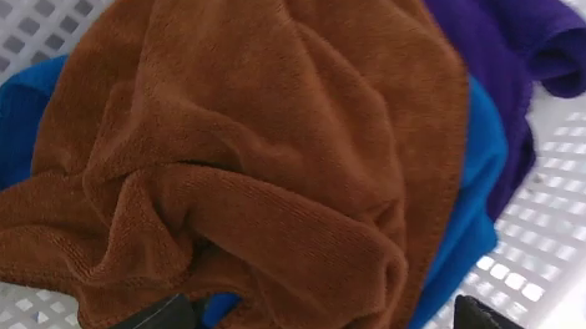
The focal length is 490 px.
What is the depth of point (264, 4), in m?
0.196
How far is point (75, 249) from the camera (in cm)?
21.7
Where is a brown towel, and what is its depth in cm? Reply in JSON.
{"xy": [252, 137], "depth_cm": 19.5}
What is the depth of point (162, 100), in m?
0.197
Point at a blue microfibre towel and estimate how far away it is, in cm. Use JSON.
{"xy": [24, 96], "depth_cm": 21.8}
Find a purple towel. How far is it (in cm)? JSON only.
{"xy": [518, 38], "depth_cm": 23.6}
